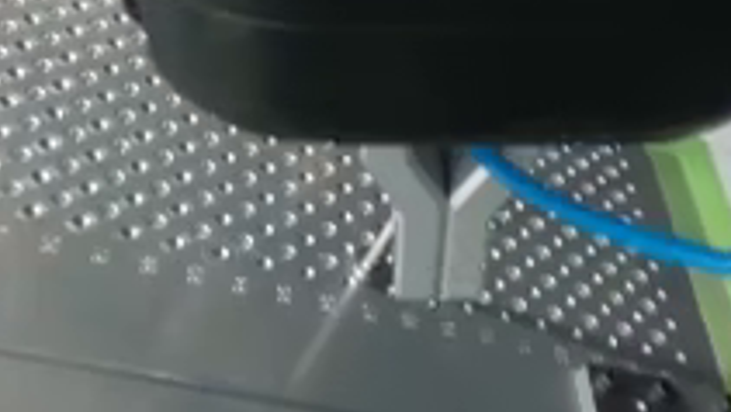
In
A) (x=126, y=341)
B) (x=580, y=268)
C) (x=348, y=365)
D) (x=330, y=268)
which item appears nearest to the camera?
(x=126, y=341)

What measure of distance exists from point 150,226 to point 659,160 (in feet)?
1.094

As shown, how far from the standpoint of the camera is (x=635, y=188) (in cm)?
61.5

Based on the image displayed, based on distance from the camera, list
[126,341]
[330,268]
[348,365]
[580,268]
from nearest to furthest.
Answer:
[126,341]
[348,365]
[330,268]
[580,268]

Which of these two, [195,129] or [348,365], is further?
[195,129]

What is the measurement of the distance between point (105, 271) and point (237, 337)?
0.196 feet

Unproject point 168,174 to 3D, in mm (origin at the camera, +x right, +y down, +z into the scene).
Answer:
(-89, -14, 476)

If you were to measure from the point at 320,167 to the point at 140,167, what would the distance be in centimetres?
9.2

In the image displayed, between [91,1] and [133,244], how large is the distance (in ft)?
0.512

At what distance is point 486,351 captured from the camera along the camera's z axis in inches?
19.00

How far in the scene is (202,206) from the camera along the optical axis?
472 mm

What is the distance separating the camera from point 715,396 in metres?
0.523

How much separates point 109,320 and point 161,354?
0.025 metres

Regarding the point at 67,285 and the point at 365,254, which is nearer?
the point at 67,285

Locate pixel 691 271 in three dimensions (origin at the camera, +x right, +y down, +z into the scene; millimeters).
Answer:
(180, 37, 584)

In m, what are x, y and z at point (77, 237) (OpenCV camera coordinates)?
(-0.118, 0.013, 0.434)

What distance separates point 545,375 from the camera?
1.598ft

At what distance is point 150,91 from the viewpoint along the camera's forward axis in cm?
50.9

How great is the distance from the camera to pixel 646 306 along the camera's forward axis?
21.59 inches

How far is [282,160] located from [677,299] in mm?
225

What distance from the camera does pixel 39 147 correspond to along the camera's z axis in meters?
0.458

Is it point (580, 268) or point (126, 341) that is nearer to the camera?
point (126, 341)

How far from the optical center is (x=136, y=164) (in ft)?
1.556
